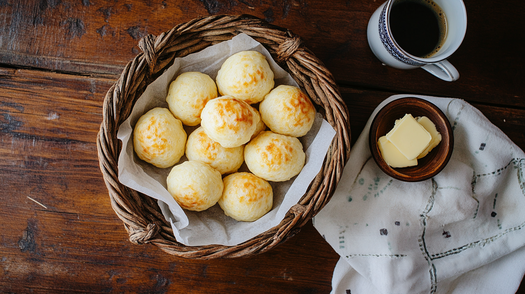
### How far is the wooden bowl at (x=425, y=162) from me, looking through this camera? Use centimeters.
That's 42 cm.

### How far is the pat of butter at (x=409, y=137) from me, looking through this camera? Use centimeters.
That's 39 cm.

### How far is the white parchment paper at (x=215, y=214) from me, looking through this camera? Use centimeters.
That's 41 cm.

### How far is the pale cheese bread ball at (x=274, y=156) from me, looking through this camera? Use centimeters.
That's 37 cm.

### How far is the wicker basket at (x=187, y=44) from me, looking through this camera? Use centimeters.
That's 39 cm.

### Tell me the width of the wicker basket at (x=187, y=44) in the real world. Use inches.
Around 10 in across.

